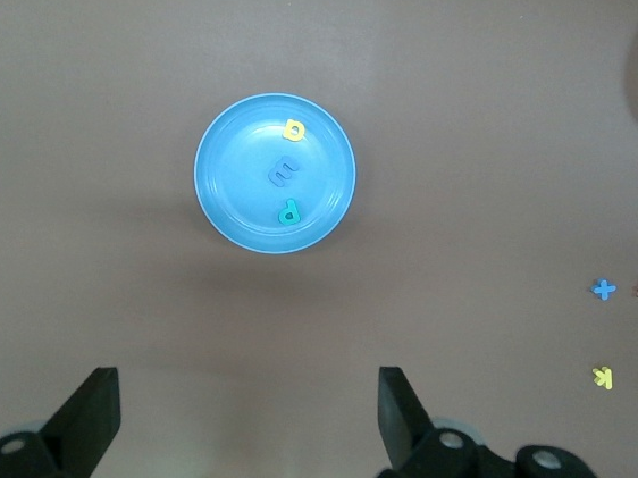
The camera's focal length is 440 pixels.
<question>The blue plate at pixel (241, 149) left of the gripper?</question>
<answer>yes</answer>
<question>What advance is still needed to bring the fingertips level with the blue plate at pixel (241, 149)?</question>
<answer>15.6 inches</answer>
<question>tell me up or down in the wrist image to point at the blue plate at pixel (241, 149)</question>
<answer>up</answer>
